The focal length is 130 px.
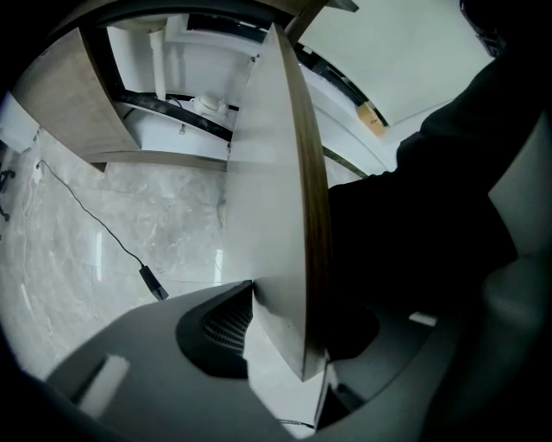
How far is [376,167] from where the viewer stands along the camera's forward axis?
1.005m

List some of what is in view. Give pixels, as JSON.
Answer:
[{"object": "white pipe", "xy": [159, 59]}, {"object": "door", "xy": [268, 207]}]

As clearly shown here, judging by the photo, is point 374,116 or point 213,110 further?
point 374,116

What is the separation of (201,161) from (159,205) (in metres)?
0.317

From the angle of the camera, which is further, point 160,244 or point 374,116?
point 374,116

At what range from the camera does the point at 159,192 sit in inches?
19.99

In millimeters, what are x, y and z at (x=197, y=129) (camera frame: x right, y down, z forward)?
(-269, -313, 363)

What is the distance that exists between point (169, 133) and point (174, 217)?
36.8 centimetres

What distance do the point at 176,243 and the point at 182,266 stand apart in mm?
107

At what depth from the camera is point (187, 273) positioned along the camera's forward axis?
0.512m

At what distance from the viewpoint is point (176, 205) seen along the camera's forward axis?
1.758ft

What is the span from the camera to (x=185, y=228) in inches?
21.25

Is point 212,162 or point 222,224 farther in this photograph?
point 222,224

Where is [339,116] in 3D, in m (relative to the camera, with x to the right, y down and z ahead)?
(0.411, -0.650, 0.647)

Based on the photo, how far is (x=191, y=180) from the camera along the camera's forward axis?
576mm

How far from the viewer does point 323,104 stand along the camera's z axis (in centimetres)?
59.9

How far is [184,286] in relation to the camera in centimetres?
49.6

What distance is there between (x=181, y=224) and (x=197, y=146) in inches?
13.90
